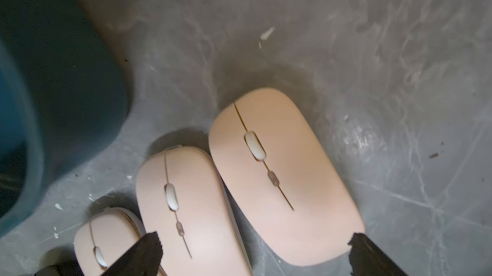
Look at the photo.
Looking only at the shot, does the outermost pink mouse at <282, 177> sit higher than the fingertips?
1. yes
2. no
1.
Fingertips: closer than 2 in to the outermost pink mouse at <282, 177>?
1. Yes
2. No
1.
